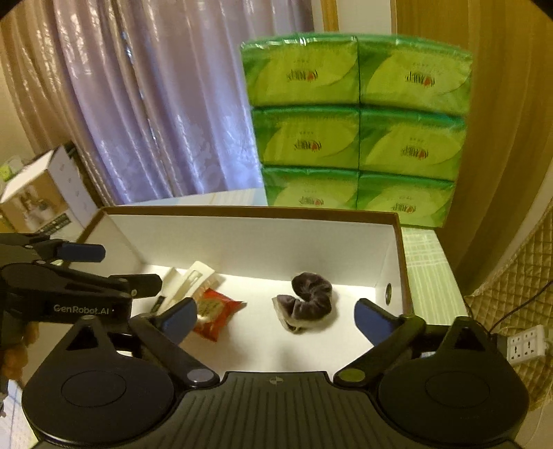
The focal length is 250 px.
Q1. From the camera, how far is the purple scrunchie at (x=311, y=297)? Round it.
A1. 10 inches

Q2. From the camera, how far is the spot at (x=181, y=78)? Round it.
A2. 38 inches

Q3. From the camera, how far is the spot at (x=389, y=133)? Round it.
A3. 10 inches

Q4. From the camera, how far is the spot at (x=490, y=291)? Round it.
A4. 21 inches

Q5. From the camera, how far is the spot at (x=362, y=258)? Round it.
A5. 10 inches

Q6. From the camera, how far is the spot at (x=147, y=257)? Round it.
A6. 13 inches

